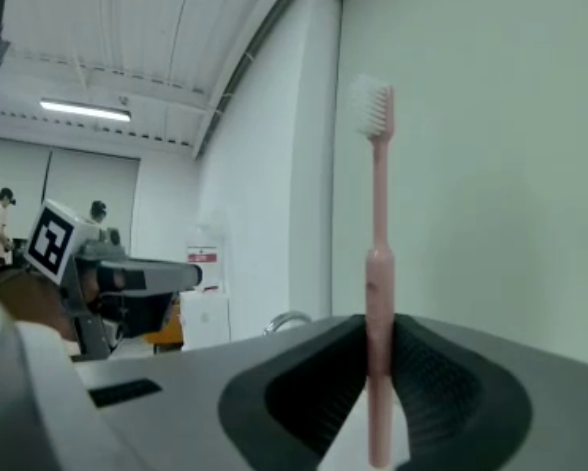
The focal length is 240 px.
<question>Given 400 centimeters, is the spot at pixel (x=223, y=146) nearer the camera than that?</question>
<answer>yes</answer>
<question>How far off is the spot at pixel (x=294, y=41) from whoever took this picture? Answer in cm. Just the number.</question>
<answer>95.8</answer>
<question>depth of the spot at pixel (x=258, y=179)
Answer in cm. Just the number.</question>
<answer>114.5</answer>
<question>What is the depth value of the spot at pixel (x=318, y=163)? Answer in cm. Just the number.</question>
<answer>87.6</answer>
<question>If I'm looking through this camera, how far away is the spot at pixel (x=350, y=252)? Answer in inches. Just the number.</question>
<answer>30.9</answer>
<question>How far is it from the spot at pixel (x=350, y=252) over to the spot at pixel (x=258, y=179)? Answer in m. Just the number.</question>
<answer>0.597</answer>
